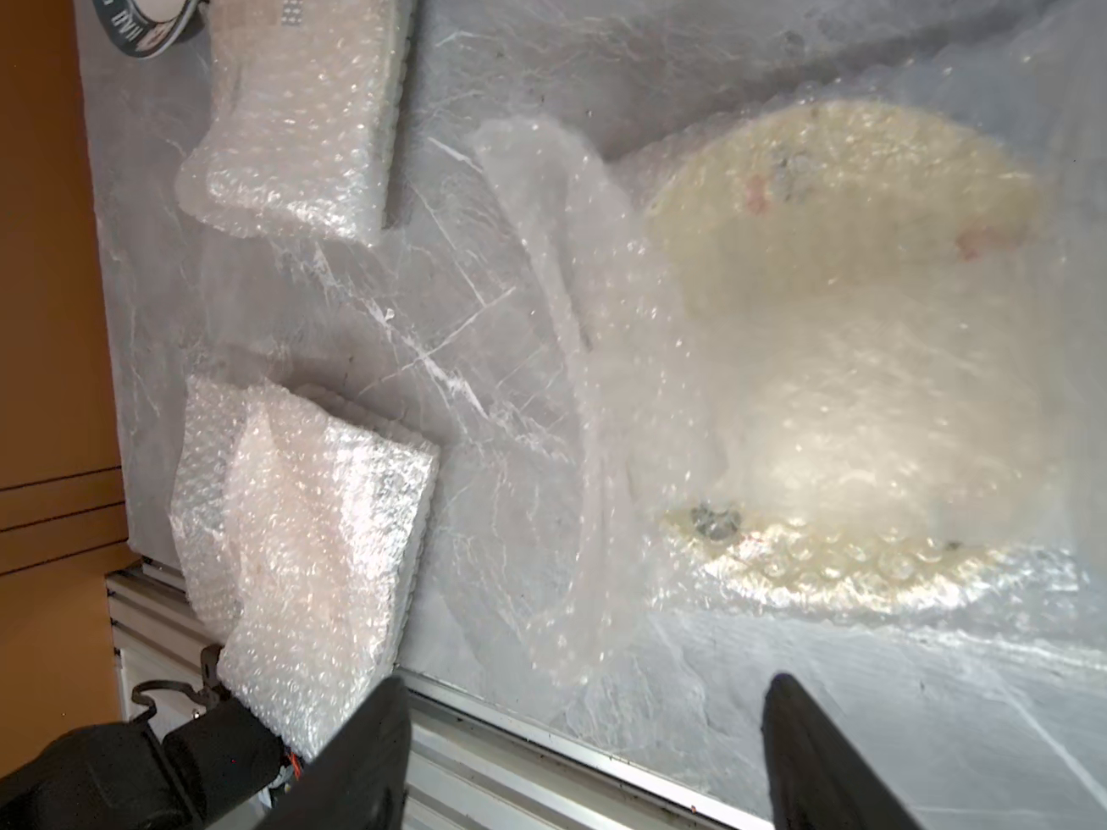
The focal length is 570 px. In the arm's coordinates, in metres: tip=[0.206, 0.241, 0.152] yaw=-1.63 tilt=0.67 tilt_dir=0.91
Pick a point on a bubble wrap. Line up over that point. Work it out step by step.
Bubble wrap: at (301, 488)
Where the gripper would land: (797, 496)
Error right in the picture ≈ -0.263 m
Error up in the picture ≈ -0.030 m
Picture right, in the arm's axes = (cos(yaw), sin(yaw)) = (cos(-1.63), sin(-1.63)) = (-0.059, -0.998)
Picture up, in the arm's axes = (-sin(yaw), cos(yaw)) = (0.998, -0.059)
Move = error right × picture right + error up × picture up = -0.263 × (-0.059, -0.998) + (-0.030) × (0.998, -0.059) = (-0.014, 0.264) m
New position = tip + move = (0.206, 0.241) + (-0.014, 0.264) = (0.192, 0.505) m
Distance to move = √((-0.014)² + 0.264²) = 0.264 m
Lined up before the move (within 0.02 m)? 0.264 ≥ 0.02, so no
